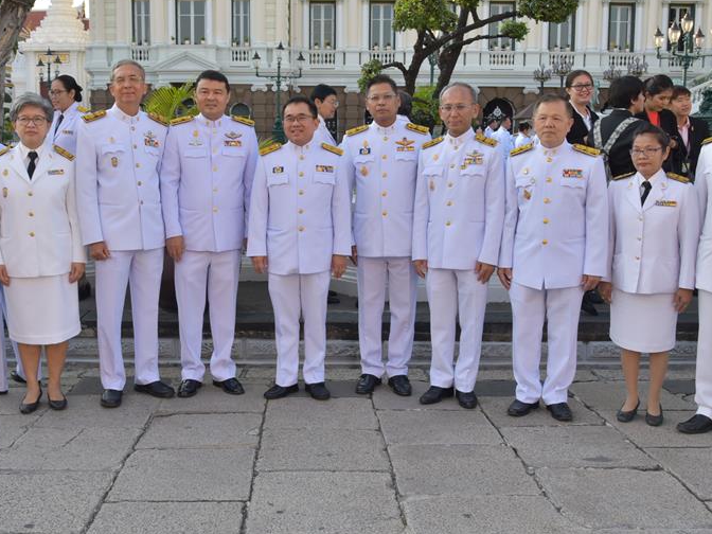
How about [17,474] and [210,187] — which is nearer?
[17,474]

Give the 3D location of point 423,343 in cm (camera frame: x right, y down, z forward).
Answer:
(44, 51, 582)

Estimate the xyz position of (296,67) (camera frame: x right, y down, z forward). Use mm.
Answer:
(-2067, -6882, 29906)

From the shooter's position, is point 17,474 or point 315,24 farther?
point 315,24

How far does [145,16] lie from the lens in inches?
1167

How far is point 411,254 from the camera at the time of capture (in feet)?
16.1

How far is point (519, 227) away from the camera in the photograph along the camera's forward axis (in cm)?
460

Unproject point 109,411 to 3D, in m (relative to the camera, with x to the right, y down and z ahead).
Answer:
(-1.29, 0.76, 4.54)

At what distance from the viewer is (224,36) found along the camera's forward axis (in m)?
29.6

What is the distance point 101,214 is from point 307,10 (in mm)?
27410

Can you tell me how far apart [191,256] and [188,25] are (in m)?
26.8

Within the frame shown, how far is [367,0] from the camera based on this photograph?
30.7m

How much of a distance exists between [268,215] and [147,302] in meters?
0.84

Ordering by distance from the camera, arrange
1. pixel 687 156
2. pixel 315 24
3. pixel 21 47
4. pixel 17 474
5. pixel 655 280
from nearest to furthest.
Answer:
pixel 17 474 < pixel 655 280 < pixel 687 156 < pixel 315 24 < pixel 21 47

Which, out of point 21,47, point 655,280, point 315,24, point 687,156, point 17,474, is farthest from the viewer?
point 21,47

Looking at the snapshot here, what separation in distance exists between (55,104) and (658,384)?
13.9 ft

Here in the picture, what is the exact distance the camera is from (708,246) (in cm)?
428

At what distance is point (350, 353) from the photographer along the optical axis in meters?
5.70

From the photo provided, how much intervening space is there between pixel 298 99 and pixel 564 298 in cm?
177

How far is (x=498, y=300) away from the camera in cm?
676

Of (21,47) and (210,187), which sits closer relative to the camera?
(210,187)

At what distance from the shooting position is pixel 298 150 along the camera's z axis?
4.79m

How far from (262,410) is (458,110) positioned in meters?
1.88
